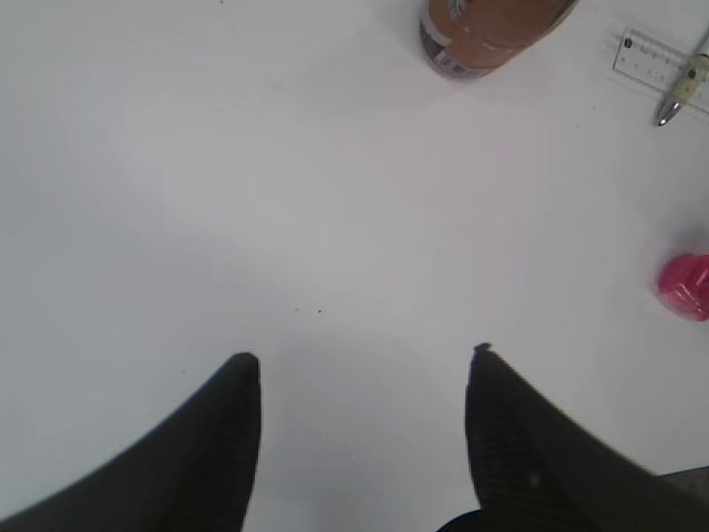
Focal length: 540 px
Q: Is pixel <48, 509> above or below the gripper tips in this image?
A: Pixel <48, 509> appears below the gripper tips in the image.
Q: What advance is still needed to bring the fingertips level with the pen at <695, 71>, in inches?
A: 10.5 in in the pointing direction.
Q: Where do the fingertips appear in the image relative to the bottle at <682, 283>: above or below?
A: The fingertips appear below the bottle at <682, 283> in the image.
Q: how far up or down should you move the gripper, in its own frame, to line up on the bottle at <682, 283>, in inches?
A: It's 2.8 in down.
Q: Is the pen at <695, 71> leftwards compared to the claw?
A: no
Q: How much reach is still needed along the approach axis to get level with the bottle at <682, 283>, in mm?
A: 211 mm from the fingertips.
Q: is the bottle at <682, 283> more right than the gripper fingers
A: yes
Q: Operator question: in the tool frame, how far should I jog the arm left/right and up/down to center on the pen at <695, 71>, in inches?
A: It's 8.3 in right and 2.0 in up.
